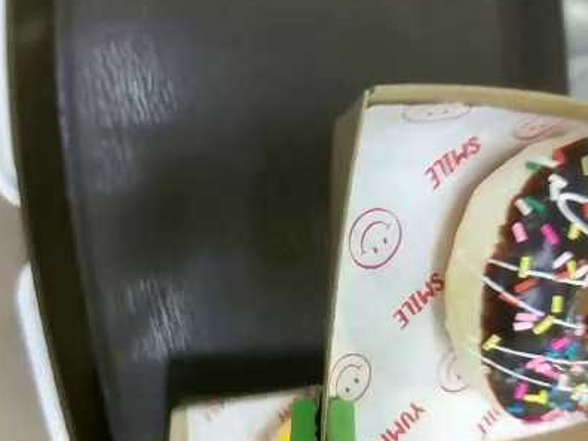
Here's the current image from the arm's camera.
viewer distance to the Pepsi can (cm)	Pepsi can not found
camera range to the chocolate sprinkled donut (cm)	12.7
